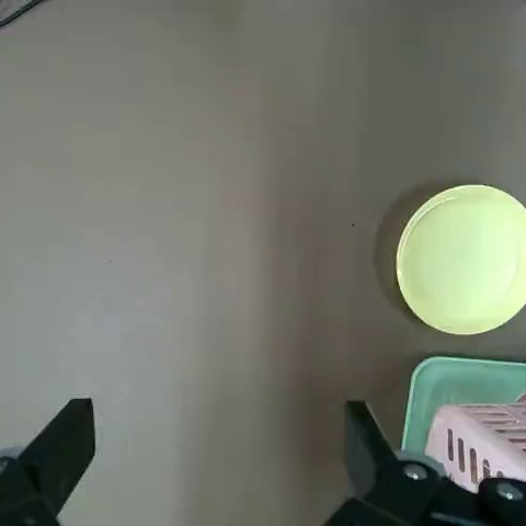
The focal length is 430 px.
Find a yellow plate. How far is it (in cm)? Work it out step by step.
Position in the image: (469, 247)
Edge pixels: (469, 185), (469, 333)
Size in pixels = 333 − 185 = 148 px
True size ≈ 18.4 cm
Distance = focal length × true size / size in pixels = 430 × 18.4 / 148 = 53.5 cm
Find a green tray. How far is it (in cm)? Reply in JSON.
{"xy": [443, 380], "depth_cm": 54.9}
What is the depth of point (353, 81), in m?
0.508
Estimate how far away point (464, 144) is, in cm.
52.1
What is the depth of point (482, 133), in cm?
52.1
